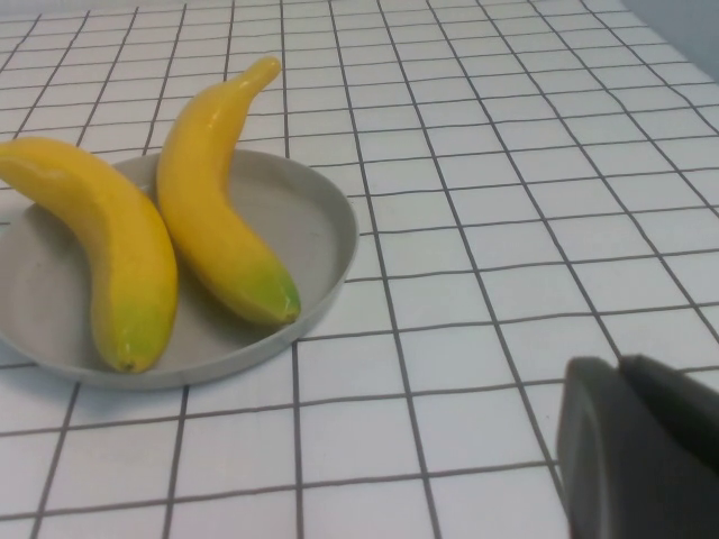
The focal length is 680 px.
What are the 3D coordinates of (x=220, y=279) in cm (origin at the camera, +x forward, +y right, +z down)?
(32.3, -6.5, -0.2)

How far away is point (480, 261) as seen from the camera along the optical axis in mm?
376

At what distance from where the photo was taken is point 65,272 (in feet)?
1.23

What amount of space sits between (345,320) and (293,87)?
28.4 cm

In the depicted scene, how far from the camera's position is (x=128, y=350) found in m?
0.28

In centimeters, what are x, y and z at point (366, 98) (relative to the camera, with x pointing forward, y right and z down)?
(53.7, 0.7, -14.6)

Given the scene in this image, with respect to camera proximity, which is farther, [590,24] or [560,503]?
[590,24]

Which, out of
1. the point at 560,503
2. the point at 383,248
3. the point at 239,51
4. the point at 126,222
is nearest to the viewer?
the point at 560,503

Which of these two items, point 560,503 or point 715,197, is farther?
point 715,197

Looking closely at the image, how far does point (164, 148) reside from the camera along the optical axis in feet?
1.30

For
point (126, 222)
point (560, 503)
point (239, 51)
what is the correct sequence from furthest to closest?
point (239, 51) > point (126, 222) > point (560, 503)

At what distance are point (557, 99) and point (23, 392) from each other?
41.5cm

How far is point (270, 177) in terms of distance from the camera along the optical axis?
42.9 centimetres

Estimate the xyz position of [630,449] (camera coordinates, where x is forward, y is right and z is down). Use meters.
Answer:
(0.086, 0.034, 0.021)

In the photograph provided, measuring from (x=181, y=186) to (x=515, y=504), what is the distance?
227mm

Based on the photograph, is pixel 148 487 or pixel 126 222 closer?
pixel 148 487

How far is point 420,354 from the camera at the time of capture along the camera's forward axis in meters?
0.32

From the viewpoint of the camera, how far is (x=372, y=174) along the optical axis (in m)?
0.45

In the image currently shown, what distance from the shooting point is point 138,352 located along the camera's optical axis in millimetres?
282

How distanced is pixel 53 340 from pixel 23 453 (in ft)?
0.21

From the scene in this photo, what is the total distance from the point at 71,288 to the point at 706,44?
0.53 metres

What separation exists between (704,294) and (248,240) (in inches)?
9.07

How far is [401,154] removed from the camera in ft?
1.54
